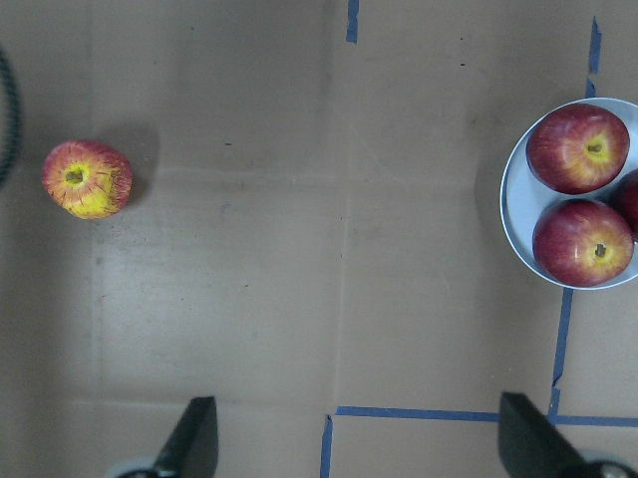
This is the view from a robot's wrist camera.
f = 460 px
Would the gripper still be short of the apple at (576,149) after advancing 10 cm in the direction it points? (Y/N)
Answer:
Y.
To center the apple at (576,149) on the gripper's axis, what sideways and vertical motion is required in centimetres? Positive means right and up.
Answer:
(20.0, 10.6)
